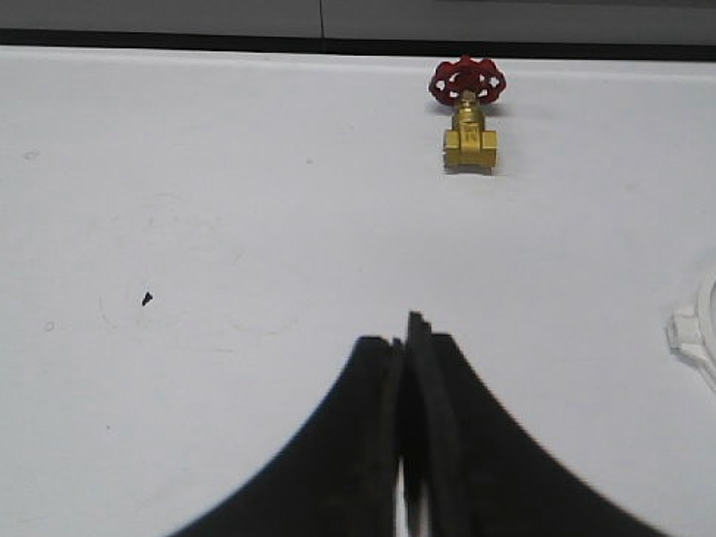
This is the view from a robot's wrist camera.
- viewer distance to the spot at pixel 327,417: 9.5 cm.
- the spot at pixel 8,59 distance from lens: 54.6 cm.
- the spot at pixel 379,402 distance from lens: 9.9 cm.
- far object the spot at pixel 289,324 vs the spot at pixel 241,30: The spot at pixel 241,30.
